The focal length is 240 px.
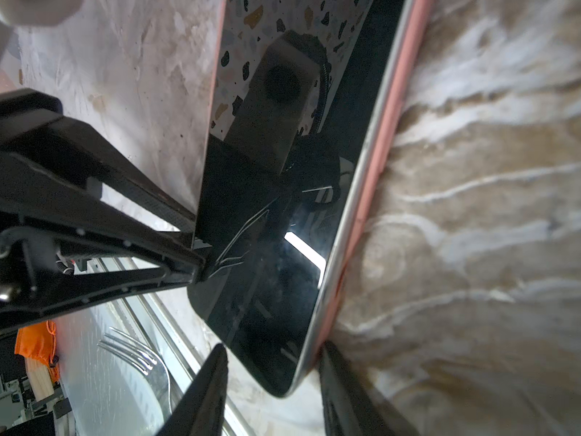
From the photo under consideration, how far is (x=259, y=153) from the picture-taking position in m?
0.091

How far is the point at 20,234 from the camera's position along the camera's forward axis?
0.074 m

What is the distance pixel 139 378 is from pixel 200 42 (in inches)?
10.02

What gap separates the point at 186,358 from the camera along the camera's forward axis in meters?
0.165

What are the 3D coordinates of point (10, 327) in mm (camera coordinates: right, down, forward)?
(-111, 41, 89)

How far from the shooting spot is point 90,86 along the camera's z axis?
208mm

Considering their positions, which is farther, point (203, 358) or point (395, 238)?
point (203, 358)

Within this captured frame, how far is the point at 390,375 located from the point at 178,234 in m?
0.107

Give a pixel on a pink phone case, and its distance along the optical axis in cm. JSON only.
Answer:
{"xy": [382, 150], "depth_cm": 7.2}

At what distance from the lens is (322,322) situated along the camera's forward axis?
3.43 inches

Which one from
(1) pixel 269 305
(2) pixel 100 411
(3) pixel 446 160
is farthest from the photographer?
(2) pixel 100 411

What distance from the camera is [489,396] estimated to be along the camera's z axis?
2.73 inches

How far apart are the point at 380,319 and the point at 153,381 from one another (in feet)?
0.643

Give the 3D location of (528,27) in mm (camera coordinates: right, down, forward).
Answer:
(51, -39, 56)

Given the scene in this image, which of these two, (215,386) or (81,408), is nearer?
(215,386)

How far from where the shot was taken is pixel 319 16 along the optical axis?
72mm

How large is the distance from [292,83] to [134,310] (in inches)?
8.88

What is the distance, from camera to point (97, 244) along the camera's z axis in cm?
8.6
